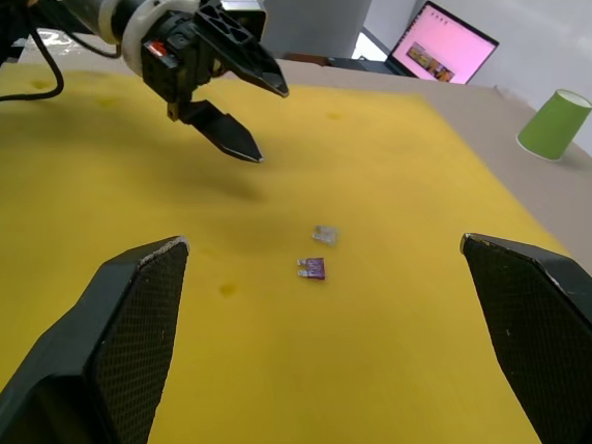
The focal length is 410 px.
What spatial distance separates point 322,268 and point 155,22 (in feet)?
0.676

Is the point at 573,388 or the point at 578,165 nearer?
the point at 573,388

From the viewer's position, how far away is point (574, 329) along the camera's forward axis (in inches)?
2.57

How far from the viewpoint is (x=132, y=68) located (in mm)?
292

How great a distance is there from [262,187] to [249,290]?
10.6 centimetres

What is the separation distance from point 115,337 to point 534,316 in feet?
0.239

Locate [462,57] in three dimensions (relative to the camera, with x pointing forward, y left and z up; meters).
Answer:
(1.172, -0.480, 0.476)

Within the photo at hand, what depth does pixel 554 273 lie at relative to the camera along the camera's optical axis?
0.238 feet

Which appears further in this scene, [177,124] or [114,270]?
[177,124]

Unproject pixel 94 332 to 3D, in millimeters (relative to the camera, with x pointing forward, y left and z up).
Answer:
(60, 30, -16)

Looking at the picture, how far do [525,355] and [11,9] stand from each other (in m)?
0.393

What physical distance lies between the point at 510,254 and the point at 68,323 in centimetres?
8.2

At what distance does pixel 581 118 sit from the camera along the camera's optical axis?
56.3cm

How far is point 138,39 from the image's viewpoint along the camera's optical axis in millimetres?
276

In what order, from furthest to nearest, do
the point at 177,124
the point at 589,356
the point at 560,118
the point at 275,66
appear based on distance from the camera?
the point at 560,118, the point at 177,124, the point at 275,66, the point at 589,356

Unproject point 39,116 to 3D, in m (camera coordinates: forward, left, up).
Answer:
(0.335, 0.216, 0.089)

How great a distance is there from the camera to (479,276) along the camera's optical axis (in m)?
0.098

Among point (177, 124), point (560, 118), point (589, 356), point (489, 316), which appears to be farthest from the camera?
point (560, 118)

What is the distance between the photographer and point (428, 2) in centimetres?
126.8

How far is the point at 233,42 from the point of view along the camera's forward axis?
25.8 centimetres

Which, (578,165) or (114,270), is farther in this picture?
(578,165)

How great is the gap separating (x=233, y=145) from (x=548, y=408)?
0.285m

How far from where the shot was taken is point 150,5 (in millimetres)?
272
